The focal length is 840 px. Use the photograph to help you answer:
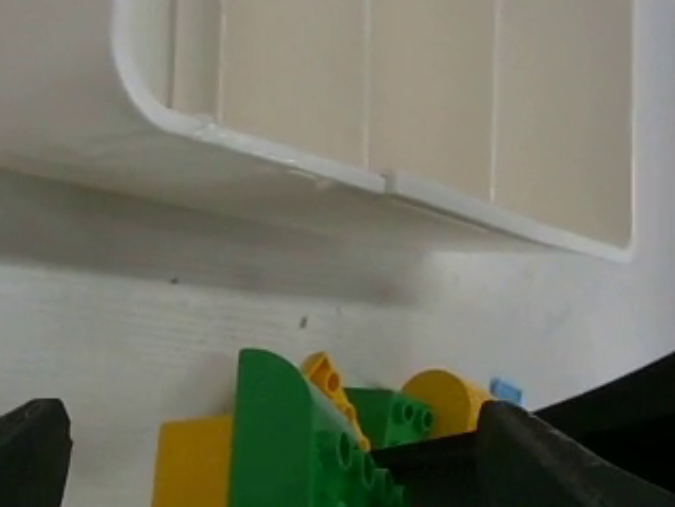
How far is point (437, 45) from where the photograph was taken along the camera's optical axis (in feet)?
1.125

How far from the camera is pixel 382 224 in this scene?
0.297m

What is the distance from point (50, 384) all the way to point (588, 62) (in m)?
0.280

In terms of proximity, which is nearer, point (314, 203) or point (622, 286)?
point (314, 203)

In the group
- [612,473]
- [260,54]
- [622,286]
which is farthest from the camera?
[622,286]

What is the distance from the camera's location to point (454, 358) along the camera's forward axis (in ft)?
1.419

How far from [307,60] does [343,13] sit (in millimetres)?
18

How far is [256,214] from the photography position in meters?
0.294

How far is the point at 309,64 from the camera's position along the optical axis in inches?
10.59

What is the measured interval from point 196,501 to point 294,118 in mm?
137

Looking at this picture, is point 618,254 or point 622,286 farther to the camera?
point 622,286

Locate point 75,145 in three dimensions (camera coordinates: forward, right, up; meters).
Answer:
(0.186, -0.058, 0.024)

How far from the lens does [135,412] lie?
0.263 m

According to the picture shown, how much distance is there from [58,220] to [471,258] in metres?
0.257

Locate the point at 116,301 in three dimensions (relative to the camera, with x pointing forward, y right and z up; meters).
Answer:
(0.260, -0.070, -0.015)

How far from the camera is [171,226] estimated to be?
28.0 centimetres

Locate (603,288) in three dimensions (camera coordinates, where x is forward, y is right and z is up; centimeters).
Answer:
(61.6, 19.5, -2.7)

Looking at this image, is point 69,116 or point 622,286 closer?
point 69,116

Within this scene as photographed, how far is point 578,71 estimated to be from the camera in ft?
1.290

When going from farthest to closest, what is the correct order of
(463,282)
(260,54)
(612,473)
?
(463,282) > (260,54) > (612,473)

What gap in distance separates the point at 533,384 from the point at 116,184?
1.115ft

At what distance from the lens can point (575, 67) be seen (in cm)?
39.4

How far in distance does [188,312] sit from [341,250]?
9.2cm
